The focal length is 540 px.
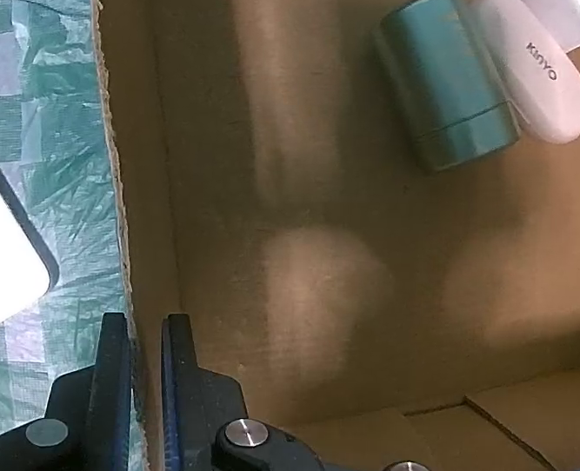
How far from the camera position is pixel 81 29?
0.662 feet

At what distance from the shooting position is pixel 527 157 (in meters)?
0.231

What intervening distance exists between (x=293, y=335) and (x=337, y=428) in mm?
45

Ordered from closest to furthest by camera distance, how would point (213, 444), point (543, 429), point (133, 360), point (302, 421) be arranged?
point (213, 444) < point (133, 360) < point (543, 429) < point (302, 421)

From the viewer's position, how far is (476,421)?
0.684 feet

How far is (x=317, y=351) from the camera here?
0.222m

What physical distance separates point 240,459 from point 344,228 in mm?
151

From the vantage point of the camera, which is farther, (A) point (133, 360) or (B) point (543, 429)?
(B) point (543, 429)

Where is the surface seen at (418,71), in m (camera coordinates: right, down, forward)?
(0.050, -0.058, 0.189)

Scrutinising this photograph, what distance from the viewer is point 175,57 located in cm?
20.7

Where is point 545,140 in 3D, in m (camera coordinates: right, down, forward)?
(0.116, -0.038, 0.215)

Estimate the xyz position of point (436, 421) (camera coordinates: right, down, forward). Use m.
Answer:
(0.067, 0.079, 0.215)

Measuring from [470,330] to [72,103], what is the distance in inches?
7.89

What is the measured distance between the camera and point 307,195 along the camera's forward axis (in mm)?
217

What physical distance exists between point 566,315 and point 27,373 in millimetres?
254

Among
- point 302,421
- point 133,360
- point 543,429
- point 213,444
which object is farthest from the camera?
point 302,421

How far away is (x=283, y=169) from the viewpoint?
0.707 ft

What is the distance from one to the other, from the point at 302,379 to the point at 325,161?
9.1cm

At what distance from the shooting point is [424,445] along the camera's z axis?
0.635 ft

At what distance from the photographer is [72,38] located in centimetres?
20.1

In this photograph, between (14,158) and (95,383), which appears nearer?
(95,383)

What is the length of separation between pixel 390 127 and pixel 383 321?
0.081 metres

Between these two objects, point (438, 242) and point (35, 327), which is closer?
point (35, 327)
